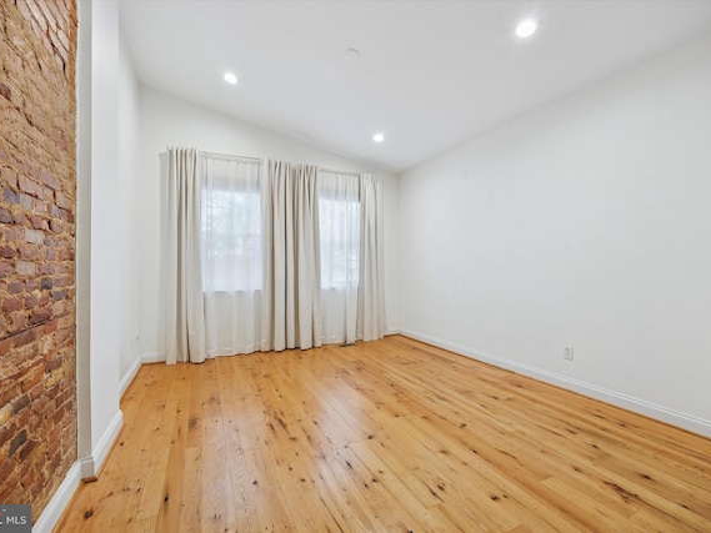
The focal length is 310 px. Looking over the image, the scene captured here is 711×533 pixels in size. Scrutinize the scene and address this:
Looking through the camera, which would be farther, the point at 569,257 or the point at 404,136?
the point at 404,136

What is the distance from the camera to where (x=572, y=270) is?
265 centimetres

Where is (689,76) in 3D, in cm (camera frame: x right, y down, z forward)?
(210, -120, 205)

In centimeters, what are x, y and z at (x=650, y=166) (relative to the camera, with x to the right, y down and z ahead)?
(202, -69, 222)

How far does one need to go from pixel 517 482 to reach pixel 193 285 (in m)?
3.28

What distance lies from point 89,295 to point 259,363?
82.7 inches

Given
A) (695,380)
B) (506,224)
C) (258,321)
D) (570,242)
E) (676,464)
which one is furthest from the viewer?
(258,321)

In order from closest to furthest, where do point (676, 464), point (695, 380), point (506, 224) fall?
point (676, 464) < point (695, 380) < point (506, 224)

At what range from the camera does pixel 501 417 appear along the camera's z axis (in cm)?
215

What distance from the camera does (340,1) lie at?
6.80 ft

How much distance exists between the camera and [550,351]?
9.17ft

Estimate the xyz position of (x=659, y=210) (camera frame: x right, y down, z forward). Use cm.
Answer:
(204, -38, 218)

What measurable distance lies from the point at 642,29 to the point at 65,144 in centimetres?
326

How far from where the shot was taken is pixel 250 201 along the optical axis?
3.74 m

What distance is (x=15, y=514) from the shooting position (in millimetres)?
948

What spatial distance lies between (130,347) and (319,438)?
209cm

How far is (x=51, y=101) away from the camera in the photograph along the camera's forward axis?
1206 mm

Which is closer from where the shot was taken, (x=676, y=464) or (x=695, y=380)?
(x=676, y=464)

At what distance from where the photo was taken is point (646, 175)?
2.23 meters

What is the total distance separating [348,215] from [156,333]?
2719 mm

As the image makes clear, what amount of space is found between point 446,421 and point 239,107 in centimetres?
375

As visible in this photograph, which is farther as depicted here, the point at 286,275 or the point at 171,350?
the point at 286,275

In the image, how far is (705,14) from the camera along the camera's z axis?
6.15 ft
